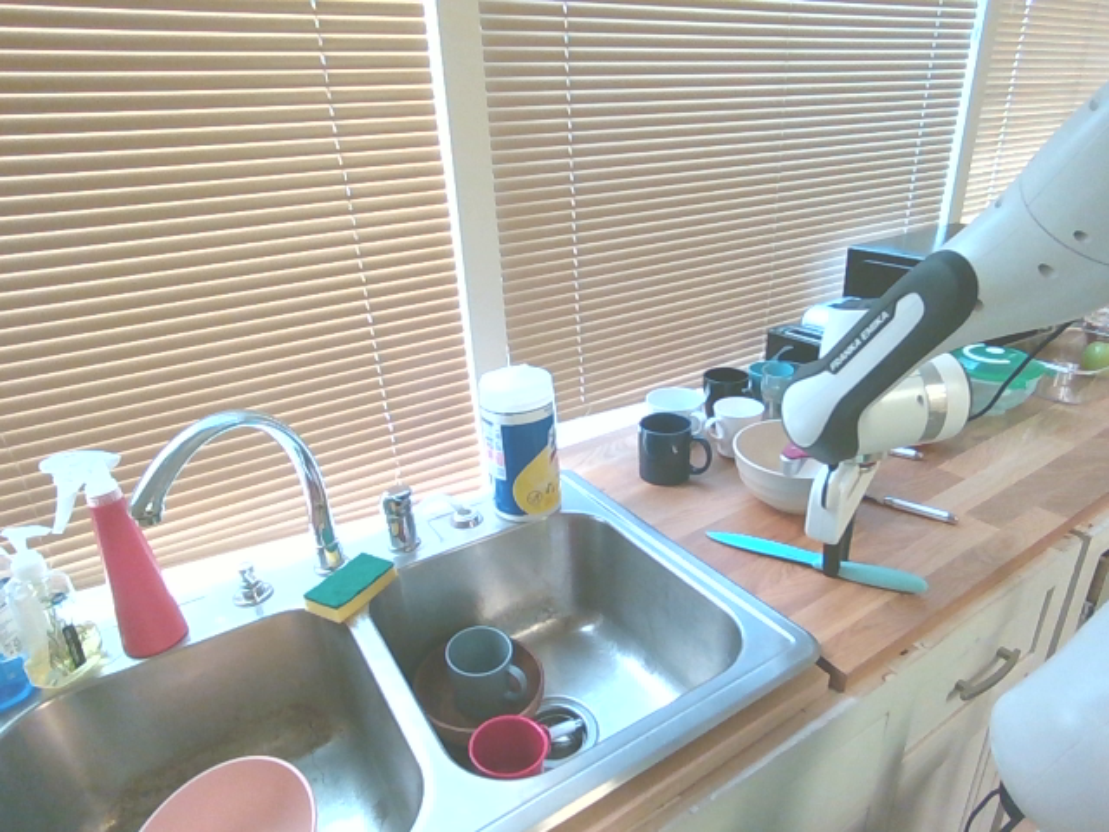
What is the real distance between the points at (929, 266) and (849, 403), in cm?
13.6
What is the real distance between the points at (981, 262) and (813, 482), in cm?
32.4
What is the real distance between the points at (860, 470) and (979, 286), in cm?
33.7
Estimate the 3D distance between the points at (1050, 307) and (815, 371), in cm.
19.5
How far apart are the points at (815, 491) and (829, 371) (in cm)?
18.4
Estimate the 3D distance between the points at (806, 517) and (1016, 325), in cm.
32.5
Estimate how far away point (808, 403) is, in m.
0.644
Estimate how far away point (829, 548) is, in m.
0.846
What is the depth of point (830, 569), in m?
0.863
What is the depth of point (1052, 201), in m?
0.436
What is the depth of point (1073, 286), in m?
0.458
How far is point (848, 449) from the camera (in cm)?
64.1
